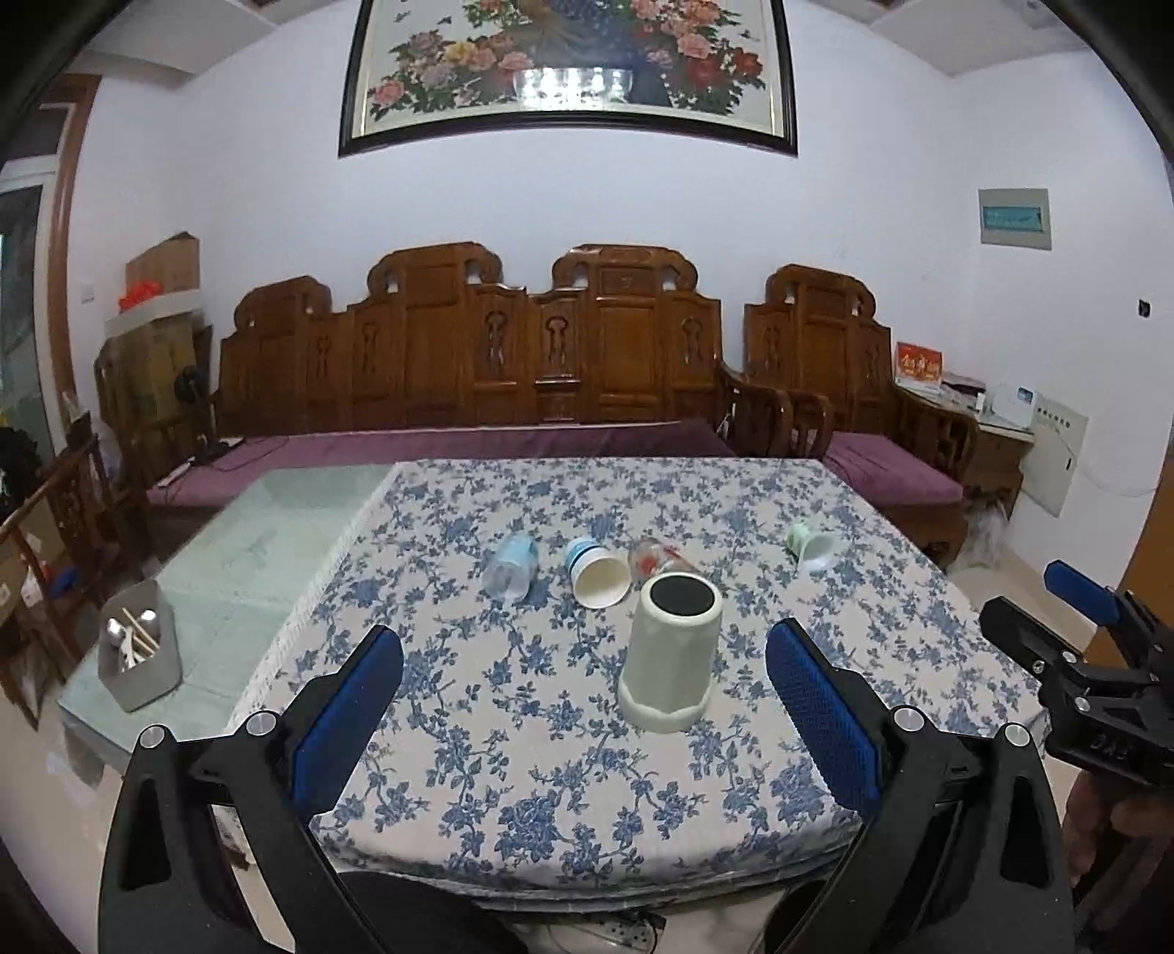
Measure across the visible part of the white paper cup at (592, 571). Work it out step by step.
Real size ≈ 7.1 cm
Edges: (570, 579), (626, 561)
Apparent size = √((626 - 570)² + (579 - 561)²) = 59 px
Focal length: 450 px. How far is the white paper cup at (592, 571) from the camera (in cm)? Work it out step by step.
Distance = focal length · real size / apparent size = 450 · 7.1 / 59 = 54.2 cm
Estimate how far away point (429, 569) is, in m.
0.606
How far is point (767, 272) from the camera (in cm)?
148.9
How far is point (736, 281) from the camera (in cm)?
150.8
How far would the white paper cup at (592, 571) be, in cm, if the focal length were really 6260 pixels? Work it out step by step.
Distance = focal length · real size / apparent size = 6260 · 7.1 / 59 = 753.3 cm
